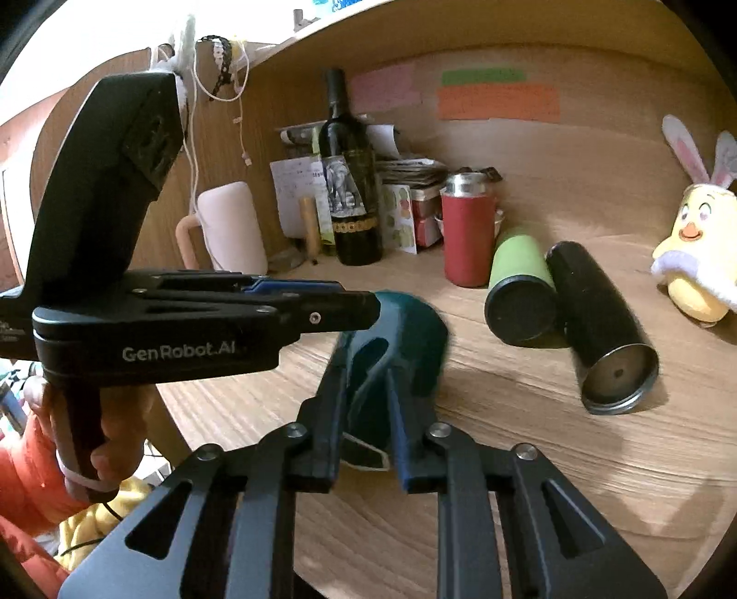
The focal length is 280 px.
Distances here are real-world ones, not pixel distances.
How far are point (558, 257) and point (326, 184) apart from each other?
31.0 cm

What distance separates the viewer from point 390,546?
0.103m

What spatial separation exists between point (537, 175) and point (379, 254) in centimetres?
29.1

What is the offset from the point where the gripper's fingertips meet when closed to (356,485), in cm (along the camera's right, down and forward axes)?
(-0.4, 6.5, 0.9)

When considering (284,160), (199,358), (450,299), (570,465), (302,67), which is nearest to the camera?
(199,358)

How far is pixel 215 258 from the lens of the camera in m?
0.360

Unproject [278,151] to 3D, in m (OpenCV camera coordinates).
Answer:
(-0.158, -0.291, 0.461)

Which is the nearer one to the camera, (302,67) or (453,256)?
(453,256)

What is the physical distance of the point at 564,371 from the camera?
0.597ft

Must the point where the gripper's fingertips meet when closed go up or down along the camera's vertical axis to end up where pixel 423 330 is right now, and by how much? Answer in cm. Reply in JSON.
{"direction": "up", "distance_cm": 2.3}

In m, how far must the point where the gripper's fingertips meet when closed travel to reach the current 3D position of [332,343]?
0.137

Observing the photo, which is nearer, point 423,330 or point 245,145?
point 423,330

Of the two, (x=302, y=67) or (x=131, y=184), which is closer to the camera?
(x=131, y=184)

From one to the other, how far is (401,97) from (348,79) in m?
0.134

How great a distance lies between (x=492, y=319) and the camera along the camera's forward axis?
0.220 metres

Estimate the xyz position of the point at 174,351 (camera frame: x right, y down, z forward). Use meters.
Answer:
(-0.049, 0.012, 0.061)

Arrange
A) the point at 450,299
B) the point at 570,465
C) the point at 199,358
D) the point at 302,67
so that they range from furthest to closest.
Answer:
the point at 302,67
the point at 450,299
the point at 570,465
the point at 199,358

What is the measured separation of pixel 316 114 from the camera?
49.7 centimetres

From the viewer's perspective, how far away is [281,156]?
469 mm

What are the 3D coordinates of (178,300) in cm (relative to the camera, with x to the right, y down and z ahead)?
(-6.4, -0.2, 8.3)

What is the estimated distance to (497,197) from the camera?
0.415m

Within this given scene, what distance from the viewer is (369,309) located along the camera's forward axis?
138mm

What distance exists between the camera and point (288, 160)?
44.0cm

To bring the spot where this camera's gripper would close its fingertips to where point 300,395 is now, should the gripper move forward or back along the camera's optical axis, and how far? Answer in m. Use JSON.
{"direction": "forward", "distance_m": 0.078}

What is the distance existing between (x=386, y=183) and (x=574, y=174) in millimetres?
304

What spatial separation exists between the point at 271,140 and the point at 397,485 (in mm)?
544

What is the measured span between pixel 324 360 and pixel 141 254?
335 millimetres
